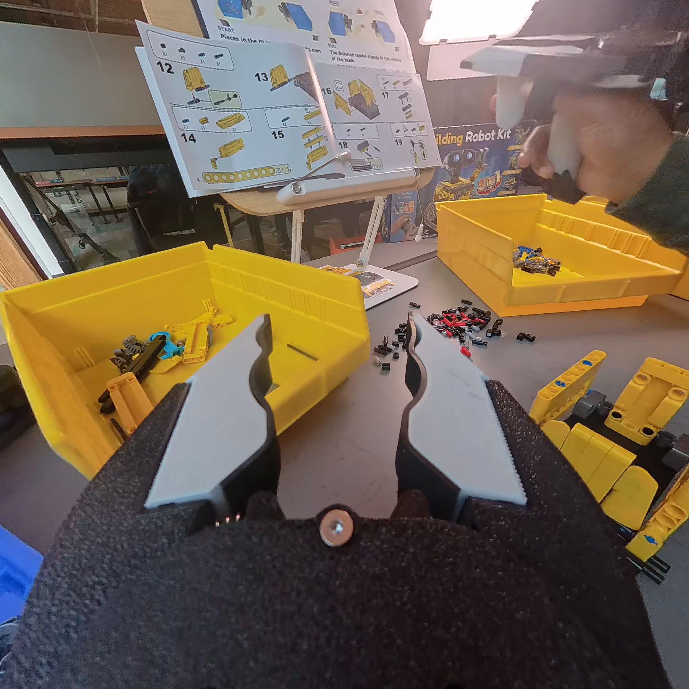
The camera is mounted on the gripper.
In this picture, how far from the camera is pixel (380, 154)?
Answer:
Roughly 38.2 cm
How far does pixel (557, 151) sit from pixel (380, 154)?
Answer:
Roughly 19.9 cm
For this image, determine the depth of pixel (548, 111).
Answer:
Roughly 27.5 cm
checking depth order, pixel (16, 10) or pixel (141, 590) nearer the camera?
Answer:
Pixel (141, 590)
Which has more distance from the camera: pixel (557, 151) or pixel (275, 241)?
Answer:
Pixel (275, 241)
